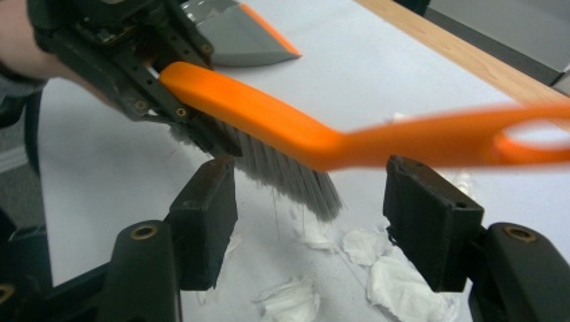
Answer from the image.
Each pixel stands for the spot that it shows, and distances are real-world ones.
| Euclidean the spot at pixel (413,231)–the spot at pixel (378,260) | 0.161 m. |
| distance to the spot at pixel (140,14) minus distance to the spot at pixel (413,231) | 0.079 m. |
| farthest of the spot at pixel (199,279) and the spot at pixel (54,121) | The spot at pixel (54,121). |
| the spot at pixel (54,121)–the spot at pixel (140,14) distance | 0.238 m. |
